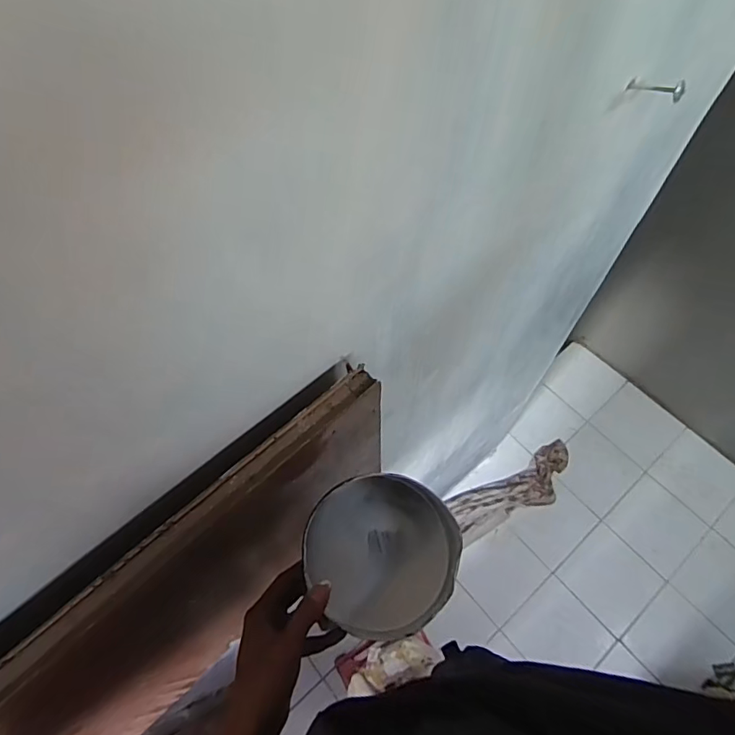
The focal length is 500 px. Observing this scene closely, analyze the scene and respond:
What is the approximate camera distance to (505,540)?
2011 millimetres

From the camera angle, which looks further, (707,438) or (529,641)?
(707,438)

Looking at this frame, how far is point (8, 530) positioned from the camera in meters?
0.33

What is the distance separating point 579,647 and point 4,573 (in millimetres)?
2032

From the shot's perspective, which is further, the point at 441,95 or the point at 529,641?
the point at 529,641

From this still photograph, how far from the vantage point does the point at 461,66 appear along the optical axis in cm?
30.3

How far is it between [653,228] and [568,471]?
1087 millimetres

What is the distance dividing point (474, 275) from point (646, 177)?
0.42m

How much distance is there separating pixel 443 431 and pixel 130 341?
89.1 centimetres

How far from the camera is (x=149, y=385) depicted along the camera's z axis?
0.995ft

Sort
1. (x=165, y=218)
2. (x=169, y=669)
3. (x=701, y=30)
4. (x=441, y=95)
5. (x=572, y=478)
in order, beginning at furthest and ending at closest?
(x=572, y=478)
(x=169, y=669)
(x=701, y=30)
(x=441, y=95)
(x=165, y=218)

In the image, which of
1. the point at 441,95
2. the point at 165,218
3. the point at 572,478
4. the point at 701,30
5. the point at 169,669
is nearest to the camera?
the point at 165,218

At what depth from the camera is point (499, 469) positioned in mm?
2104

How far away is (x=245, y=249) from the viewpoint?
0.928ft

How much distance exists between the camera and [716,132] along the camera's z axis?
1787 mm

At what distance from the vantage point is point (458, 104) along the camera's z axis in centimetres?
32.6

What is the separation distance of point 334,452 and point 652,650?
1939 mm

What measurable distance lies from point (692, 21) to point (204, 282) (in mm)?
533

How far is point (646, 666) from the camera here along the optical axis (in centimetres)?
181.3

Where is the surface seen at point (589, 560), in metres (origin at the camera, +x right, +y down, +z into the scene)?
(0.865, 0.751, 1.974)

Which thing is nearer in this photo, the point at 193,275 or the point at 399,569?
the point at 193,275

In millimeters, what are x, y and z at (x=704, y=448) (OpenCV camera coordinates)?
(1425, 342, 2137)

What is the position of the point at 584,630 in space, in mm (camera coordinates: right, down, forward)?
(808, 979, 1890)
